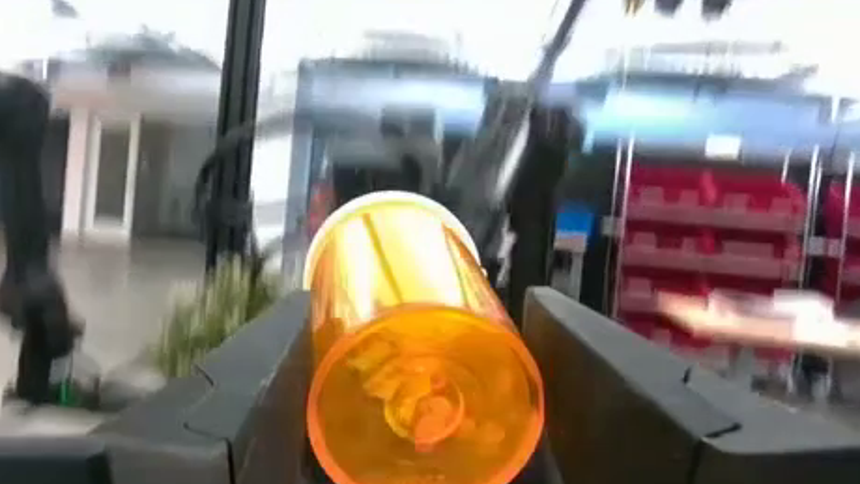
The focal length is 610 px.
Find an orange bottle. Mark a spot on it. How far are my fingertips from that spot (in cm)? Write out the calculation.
Where the fingertips would meet: pixel (417, 311), depth ≈ 10.9 cm
Orange bottle: pixel (423, 412), depth ≈ 9.6 cm
Forward = object depth − fingertip depth = 9.6 − 10.9 = -1.3 cm
Right of the fingertips ≈ 0.0 cm
Down from the fingertips ≈ 1.4 cm
Straight-line distance = √(forward² + right² + down²) = √((-1.3)² + 0.0² + 1.4²) = 1.9 cm
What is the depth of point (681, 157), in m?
3.99
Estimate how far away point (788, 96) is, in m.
3.92
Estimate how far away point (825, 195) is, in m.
3.86
